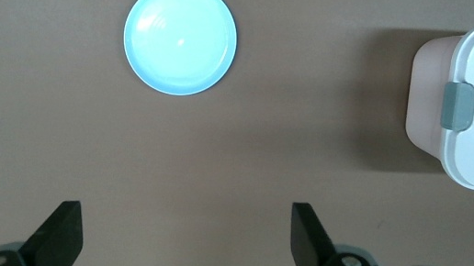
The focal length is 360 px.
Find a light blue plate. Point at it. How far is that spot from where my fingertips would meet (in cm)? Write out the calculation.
Where the fingertips would meet: at (186, 222), depth: about 16.4 cm
Light blue plate: at (180, 29), depth: about 59.4 cm
Ahead = object depth - fingertip depth = 59.4 - 16.4 = 43.0 cm
Right of the fingertips: about -3.7 cm
Down from the fingertips: about -16.0 cm
Straight-line distance = sqrt(ahead^2 + right^2 + down^2) = sqrt(43.0^2 + (-3.7)^2 + (-16.0)^2) = 46.0 cm
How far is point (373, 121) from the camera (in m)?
0.634
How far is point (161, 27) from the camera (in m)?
0.592
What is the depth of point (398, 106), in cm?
63.2
